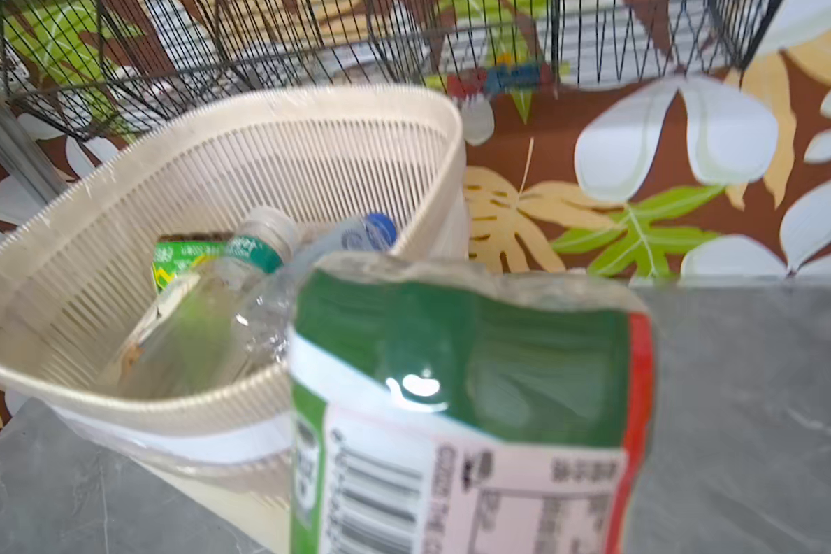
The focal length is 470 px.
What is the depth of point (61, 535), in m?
0.496
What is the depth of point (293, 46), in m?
0.483
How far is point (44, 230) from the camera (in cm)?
28.7
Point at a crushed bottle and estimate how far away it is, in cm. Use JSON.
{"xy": [456, 459], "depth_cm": 5.3}
